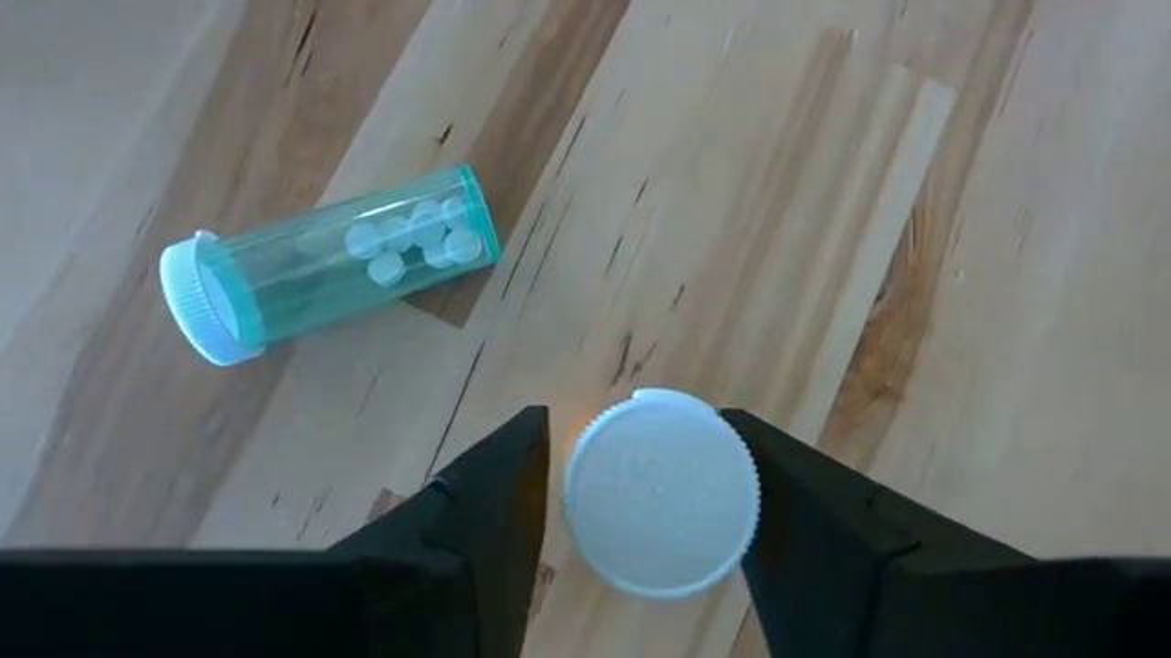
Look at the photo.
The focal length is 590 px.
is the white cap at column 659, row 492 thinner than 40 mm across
Yes.

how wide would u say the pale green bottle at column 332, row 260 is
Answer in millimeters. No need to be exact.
25

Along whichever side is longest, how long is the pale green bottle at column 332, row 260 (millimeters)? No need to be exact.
65

